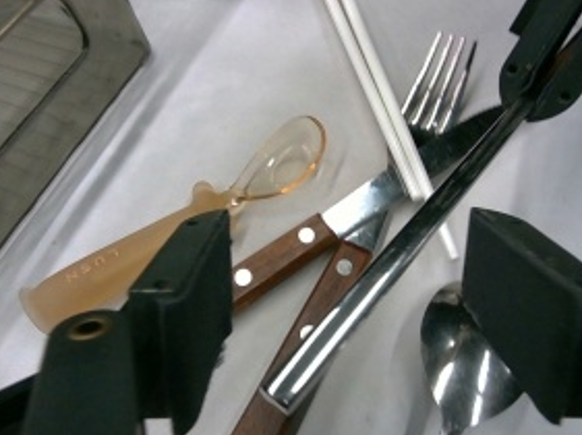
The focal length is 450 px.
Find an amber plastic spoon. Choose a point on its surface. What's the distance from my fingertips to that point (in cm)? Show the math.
Where the fingertips would meet: pixel (350, 239), depth ~ 11.4 cm
Amber plastic spoon: pixel (278, 164), depth ~ 19.5 cm
Ahead = object depth - fingertip depth = 19.5 - 11.4 = 8.1 cm
Right of the fingertips ~ -2.4 cm
Down from the fingertips ~ -2.7 cm
Straight-line distance = sqrt(ahead**2 + right**2 + down**2) = sqrt(8.1**2 + (-2.4)**2 + (-2.7)**2) = 8.9 cm
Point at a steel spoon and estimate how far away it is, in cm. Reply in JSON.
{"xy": [464, 365], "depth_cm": 13.9}
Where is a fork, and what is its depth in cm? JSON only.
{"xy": [438, 79], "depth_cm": 21.1}
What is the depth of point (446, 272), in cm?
16.6
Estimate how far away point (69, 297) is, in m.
0.161
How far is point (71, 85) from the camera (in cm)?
19.2
